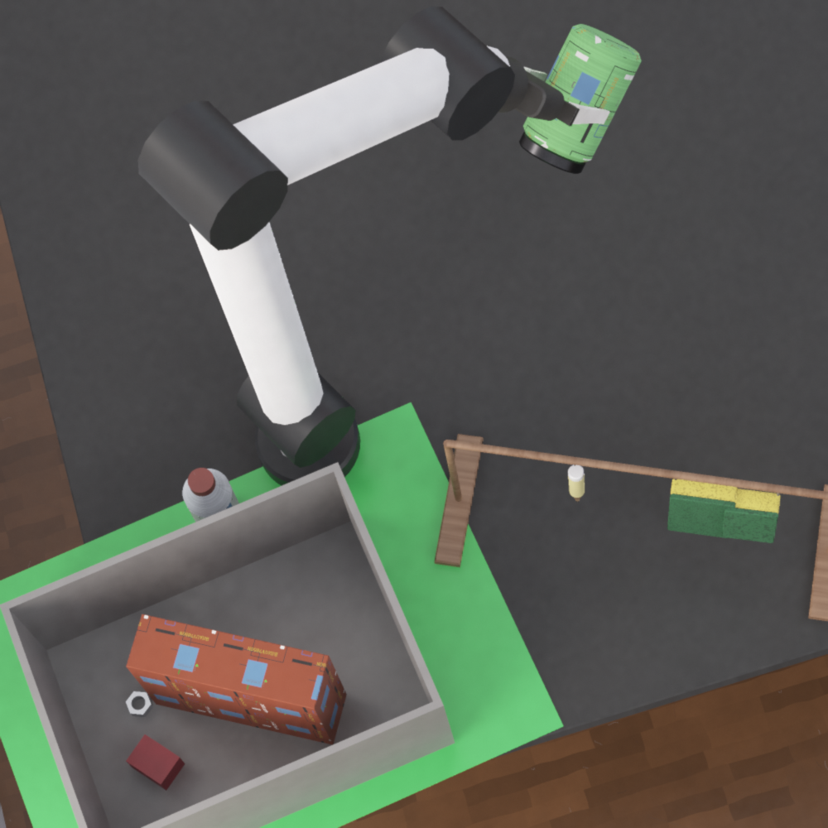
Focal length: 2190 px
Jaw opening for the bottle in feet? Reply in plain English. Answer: It measures about 0.2 feet.
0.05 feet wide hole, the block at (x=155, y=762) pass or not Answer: no
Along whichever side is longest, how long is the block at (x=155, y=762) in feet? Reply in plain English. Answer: About 0.2 feet, I think.
